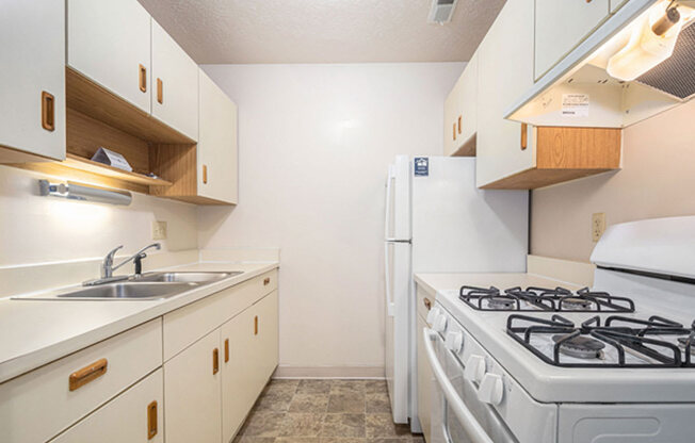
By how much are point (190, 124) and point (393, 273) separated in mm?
1426

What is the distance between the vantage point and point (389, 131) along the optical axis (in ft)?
8.42

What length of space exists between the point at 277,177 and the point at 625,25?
7.32ft

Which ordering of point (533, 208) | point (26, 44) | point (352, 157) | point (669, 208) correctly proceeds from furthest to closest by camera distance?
1. point (352, 157)
2. point (533, 208)
3. point (669, 208)
4. point (26, 44)

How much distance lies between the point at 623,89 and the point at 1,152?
2046 millimetres

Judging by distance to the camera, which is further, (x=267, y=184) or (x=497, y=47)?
(x=267, y=184)

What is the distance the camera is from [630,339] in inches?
24.6

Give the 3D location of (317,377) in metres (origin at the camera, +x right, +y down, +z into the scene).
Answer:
(-0.24, 1.21, 2.54)

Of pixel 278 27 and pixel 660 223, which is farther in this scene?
pixel 278 27

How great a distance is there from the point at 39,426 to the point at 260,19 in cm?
215

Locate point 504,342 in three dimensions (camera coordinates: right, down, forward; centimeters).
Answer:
(32, 24, 66)

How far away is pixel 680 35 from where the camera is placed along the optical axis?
2.44ft

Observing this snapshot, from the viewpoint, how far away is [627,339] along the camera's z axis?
63cm

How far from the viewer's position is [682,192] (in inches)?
40.7

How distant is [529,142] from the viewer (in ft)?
4.13

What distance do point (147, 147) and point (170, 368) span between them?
1.41 meters

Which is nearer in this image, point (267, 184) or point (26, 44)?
point (26, 44)

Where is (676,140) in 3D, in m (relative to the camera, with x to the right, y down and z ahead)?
(1.05, -0.26, 1.05)

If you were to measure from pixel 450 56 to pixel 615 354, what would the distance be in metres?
2.39

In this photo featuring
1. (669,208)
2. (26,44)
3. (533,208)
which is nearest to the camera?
(26,44)

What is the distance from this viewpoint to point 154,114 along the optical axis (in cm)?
150

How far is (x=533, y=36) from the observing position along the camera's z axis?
3.97 ft

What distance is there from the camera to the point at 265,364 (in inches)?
86.7
